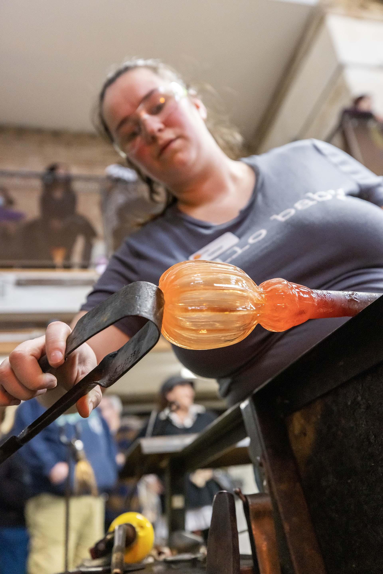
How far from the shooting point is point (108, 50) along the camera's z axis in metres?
5.14

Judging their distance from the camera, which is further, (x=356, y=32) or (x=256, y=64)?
(x=256, y=64)

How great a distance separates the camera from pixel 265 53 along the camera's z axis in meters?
5.43

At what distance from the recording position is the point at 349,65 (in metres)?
4.28

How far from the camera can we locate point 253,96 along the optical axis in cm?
596

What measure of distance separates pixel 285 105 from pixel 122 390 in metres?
4.71

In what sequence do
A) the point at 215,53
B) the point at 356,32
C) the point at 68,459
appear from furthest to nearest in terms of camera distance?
the point at 215,53
the point at 356,32
the point at 68,459

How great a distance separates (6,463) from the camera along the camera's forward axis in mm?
2031

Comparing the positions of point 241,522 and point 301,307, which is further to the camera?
point 241,522

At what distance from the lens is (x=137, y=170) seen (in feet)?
3.74

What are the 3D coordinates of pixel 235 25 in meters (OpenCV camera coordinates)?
(0.53, -3.13, 5.04)

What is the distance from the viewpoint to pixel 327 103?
4617mm

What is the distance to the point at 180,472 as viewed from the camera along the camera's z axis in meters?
1.39

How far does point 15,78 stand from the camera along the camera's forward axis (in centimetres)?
541

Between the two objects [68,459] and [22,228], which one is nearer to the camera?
[68,459]

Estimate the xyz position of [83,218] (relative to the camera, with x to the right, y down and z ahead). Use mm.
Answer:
(-1232, -785, 4789)

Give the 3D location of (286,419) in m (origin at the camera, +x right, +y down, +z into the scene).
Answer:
(0.14, 0.19, 0.60)

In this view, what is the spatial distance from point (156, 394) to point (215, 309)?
6.58 m

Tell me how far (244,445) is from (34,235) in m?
4.08

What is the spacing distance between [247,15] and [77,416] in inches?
192

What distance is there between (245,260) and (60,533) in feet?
6.41

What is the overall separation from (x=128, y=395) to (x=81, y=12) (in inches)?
204

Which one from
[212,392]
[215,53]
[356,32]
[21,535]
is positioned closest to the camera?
[21,535]
